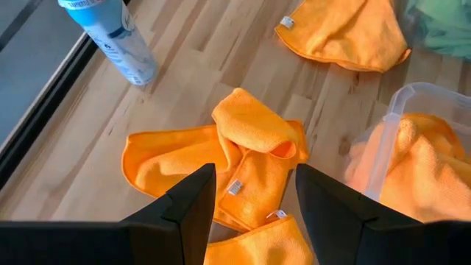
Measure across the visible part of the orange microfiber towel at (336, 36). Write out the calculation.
True size ≈ 21.5 cm
Endpoints: (279, 36), (402, 36)
Size in the image = 402 − 279 = 123 px
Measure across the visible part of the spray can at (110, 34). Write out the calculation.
True size ≈ 5.8 cm
Endpoints: (98, 46), (131, 16)
Size in the image = √((131 − 98)² + (46 − 16)²) = 45 px
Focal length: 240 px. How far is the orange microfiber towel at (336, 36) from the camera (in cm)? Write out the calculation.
Depth = focal length × true size / size in the image = 240 × 21.5 / 123 = 42.0 cm
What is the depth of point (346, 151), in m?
0.386
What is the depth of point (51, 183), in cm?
37.1
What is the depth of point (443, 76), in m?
0.421
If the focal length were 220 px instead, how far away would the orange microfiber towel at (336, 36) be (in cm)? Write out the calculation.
Depth = focal length × true size / size in the image = 220 × 21.5 / 123 = 38.5 cm
